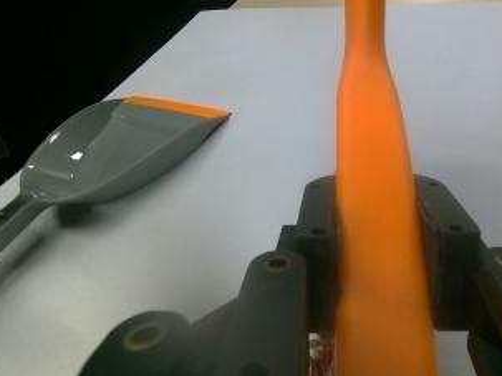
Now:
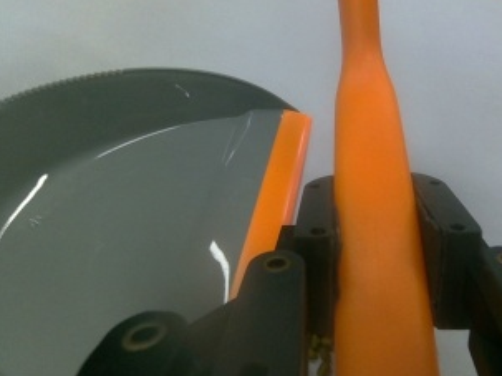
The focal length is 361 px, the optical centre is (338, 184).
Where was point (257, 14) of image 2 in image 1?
[259, 102]
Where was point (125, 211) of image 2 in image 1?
hidden
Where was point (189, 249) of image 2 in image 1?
hidden
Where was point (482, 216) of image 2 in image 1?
hidden
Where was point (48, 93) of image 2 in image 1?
moved
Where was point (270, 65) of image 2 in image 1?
[275, 152]
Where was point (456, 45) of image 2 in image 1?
[439, 77]
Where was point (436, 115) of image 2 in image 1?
[426, 161]
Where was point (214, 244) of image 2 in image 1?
hidden
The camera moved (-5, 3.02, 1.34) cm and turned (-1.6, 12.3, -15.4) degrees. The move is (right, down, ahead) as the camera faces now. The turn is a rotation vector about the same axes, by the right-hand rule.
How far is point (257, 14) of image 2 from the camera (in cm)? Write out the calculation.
Match in image 1: (259, 102)
Lens distortion: small
With the camera's turn undone = (259, 102) rotated by (1.6, -12.3, 15.4) degrees = (201, 55)
Disparity in x = 201 - 257 = -56 px
Pixels from centre = 201 - 338 = -137 px
Depth = (focal length * move right - pixels from centre * move ahead) / disparity = (361 * (-5) - (-137) * 1.34) / (-56) = (-1805 - (-183.58)) / (-56) = -1621.42 / (-56) = 29.0 cm
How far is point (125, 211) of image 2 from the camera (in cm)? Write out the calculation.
Match in image 1: hidden, so can't triangulate
Depth by eye: about 17.3 cm
